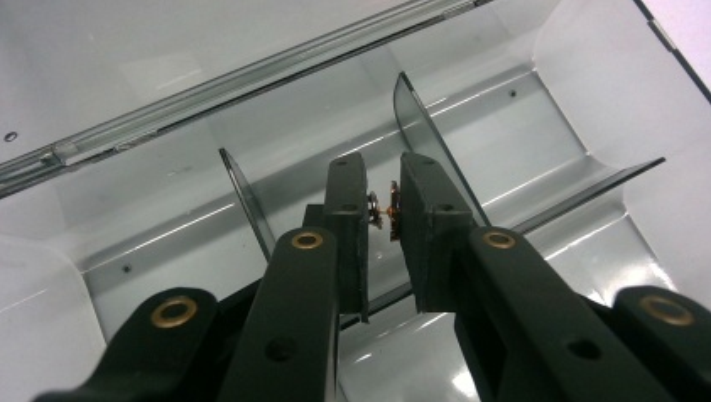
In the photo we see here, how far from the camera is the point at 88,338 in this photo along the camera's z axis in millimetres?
115

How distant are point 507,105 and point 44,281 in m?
0.169

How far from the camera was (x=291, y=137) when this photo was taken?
5.26 inches

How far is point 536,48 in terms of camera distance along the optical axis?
0.493 ft

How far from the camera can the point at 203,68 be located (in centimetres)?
13.9

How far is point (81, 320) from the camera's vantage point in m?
0.116

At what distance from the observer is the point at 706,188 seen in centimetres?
14.1

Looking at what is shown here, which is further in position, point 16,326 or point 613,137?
point 613,137

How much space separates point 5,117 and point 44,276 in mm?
64

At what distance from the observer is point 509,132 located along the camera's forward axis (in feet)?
0.457

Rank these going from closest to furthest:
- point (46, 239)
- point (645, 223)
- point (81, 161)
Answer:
point (81, 161), point (46, 239), point (645, 223)

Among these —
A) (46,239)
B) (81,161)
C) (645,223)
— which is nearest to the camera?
(81,161)

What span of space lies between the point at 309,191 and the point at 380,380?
67 mm

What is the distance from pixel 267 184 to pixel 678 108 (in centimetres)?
16.7

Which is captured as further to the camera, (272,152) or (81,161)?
(272,152)

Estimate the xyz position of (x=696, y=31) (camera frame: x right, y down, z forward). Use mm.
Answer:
(147, -73, 158)

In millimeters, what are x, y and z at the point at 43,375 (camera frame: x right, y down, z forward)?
(-96, 54, 112)

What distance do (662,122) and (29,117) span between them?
24.2 centimetres

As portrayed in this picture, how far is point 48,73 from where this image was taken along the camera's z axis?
0.135 meters

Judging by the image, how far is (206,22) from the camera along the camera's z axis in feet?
0.470

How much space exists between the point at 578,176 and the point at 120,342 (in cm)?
14.6

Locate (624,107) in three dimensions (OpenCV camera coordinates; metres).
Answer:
(0.109, -0.038, 0.147)

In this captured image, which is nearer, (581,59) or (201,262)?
(201,262)
